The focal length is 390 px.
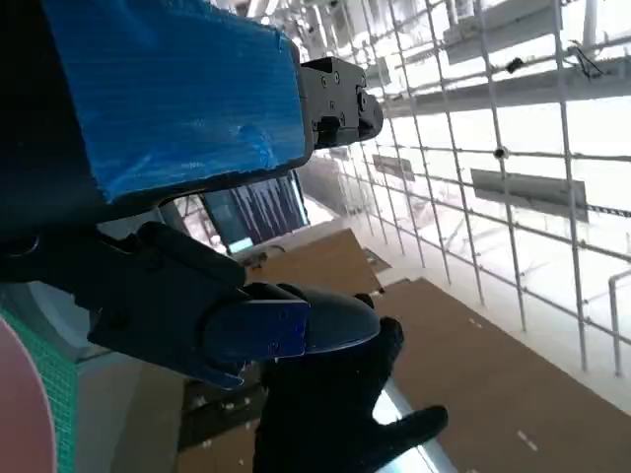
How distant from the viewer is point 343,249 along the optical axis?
155.35 inches

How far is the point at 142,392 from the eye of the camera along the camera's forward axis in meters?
2.233

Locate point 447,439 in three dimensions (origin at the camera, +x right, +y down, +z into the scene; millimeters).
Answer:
(670, 1014, 1934)

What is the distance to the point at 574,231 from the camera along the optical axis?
2.459 meters

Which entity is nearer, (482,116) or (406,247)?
(482,116)

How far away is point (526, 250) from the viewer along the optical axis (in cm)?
295.0

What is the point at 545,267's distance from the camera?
2822 mm

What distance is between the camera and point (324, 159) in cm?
537.4

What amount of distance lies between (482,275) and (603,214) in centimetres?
136.3

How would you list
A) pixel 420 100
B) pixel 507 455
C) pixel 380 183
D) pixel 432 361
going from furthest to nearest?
pixel 380 183 > pixel 420 100 > pixel 432 361 > pixel 507 455

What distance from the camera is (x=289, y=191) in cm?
139.2

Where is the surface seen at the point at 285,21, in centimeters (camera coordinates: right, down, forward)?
(-35.5, -267.9, 471.9)

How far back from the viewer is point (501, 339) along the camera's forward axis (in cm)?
248.8

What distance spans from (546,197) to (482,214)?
69.3 centimetres

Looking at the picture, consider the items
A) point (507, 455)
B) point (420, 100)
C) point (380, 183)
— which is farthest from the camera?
point (380, 183)

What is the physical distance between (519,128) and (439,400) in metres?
1.850

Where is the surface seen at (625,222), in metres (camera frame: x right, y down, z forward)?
(1.766, -0.096, 2.172)

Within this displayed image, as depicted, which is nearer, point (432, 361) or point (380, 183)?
point (432, 361)

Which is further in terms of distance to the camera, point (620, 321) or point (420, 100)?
point (420, 100)

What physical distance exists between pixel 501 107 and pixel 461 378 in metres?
1.844

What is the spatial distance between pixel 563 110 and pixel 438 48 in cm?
122.8

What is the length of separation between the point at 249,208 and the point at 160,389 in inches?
70.49

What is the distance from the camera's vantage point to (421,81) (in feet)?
11.261
